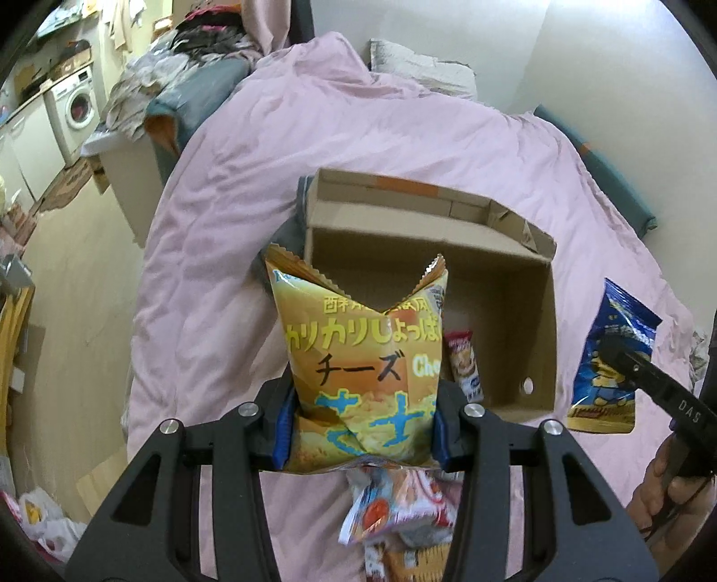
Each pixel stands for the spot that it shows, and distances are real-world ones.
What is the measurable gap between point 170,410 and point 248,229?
27.2 cm

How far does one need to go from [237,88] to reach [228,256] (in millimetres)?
398

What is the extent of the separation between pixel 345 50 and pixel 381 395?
41.05 inches

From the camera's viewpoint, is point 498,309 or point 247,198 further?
point 247,198

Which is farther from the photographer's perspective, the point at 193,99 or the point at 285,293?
the point at 193,99

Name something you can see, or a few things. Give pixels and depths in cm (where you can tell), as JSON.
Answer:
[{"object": "open cardboard box", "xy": [544, 340], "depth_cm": 27.3}, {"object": "yellow cheese snack bag", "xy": [363, 358], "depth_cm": 7.6}, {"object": "washing machine", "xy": [74, 112]}, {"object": "small red-and-white packet", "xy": [466, 363], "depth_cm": 31.4}, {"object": "pillow", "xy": [421, 72], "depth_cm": 107.0}]

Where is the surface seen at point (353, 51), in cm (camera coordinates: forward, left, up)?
(70.7, 2.2, 83.5)

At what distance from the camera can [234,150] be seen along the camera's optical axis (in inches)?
15.45

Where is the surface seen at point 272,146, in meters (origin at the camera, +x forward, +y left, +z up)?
(0.458, 0.167, 0.270)

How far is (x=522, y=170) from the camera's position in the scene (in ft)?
2.28

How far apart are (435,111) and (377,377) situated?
0.97 m

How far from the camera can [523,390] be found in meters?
0.30

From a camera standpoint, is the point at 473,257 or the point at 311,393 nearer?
the point at 311,393

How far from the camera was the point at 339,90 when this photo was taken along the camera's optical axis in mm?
709

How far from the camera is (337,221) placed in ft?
0.82

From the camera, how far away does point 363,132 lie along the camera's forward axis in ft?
2.12

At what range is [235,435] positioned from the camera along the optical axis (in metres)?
0.06

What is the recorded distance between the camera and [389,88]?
79.2cm
